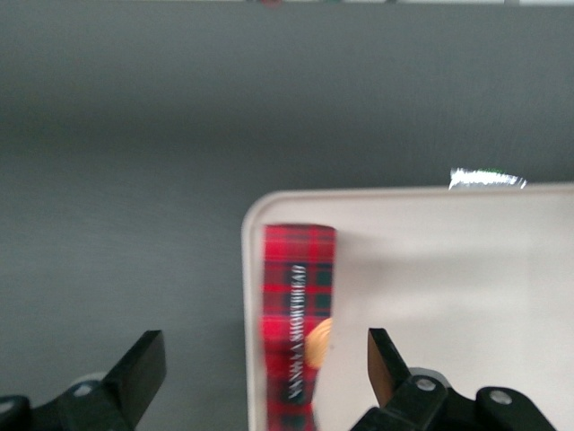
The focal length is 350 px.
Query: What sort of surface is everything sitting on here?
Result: A plain dark grey surface
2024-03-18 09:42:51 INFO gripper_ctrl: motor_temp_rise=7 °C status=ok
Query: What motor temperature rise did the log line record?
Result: The log recorded a motor temperature rise of 7 °C.
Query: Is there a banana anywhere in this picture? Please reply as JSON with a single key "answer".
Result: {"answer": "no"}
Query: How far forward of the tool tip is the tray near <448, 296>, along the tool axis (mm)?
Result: ~133 millimetres
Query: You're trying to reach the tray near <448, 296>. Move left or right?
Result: right
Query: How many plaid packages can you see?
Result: One
